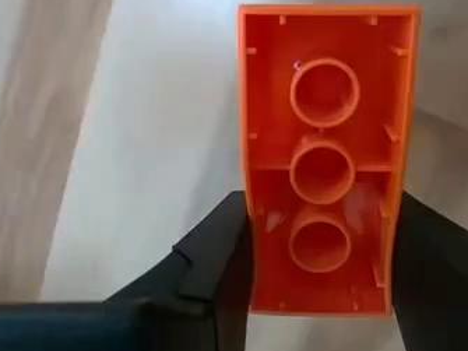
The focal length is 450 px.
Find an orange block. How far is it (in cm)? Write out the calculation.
Pixel: (328, 55)
Opposite edges: (243, 160), (404, 160)
Apparent size = 404 − 243 = 161 px
Actual size ≈ 3.1 cm
Depth = focal length × actual size ÷ apparent size = 450 × 3.1 ÷ 161 = 8.7 cm
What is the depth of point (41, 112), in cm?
15.2
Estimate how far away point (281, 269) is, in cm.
9.9
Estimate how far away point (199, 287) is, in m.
0.063
